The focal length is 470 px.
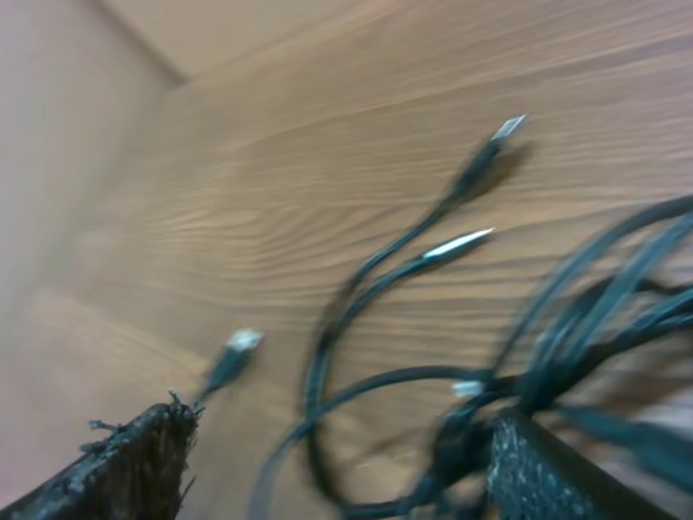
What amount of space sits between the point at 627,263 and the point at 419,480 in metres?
0.113

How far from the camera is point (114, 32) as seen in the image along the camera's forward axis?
746 millimetres

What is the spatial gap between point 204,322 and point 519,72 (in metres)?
0.266

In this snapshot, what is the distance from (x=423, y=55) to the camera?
34.3 centimetres

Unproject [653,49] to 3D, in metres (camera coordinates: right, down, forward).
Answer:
(0.144, -0.099, 0.218)

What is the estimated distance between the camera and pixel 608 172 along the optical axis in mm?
200

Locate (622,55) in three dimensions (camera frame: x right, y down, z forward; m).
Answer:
(0.136, -0.100, 0.228)

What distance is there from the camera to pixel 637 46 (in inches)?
8.84

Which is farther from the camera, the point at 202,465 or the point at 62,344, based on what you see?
the point at 62,344

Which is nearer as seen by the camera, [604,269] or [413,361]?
[604,269]

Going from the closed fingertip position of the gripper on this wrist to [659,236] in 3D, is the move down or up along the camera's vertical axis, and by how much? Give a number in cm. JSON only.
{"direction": "up", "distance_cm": 4.3}

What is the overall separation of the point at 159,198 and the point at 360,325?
0.395m

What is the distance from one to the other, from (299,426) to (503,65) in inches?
9.31

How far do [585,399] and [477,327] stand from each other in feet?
0.171

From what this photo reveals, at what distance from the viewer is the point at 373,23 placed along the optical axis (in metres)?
0.426

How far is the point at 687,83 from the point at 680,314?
109 millimetres

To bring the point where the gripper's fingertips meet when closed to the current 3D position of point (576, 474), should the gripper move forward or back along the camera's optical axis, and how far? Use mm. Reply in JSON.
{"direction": "back", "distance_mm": 29}

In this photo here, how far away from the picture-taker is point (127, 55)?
761 millimetres

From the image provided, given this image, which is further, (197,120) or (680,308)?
(197,120)

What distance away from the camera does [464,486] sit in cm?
16.7

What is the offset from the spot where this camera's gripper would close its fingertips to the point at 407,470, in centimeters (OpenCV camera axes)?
(2.5, 5.0, 9.4)

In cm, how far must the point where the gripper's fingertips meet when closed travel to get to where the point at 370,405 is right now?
12.6

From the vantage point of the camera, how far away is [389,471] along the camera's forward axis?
0.194m

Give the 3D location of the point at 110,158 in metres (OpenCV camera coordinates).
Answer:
(-0.384, -0.166, 0.757)

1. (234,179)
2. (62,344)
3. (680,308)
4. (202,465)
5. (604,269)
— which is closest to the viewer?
(680,308)

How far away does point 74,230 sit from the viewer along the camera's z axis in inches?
28.37

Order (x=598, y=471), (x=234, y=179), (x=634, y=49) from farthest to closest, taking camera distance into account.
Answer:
(x=234, y=179), (x=634, y=49), (x=598, y=471)
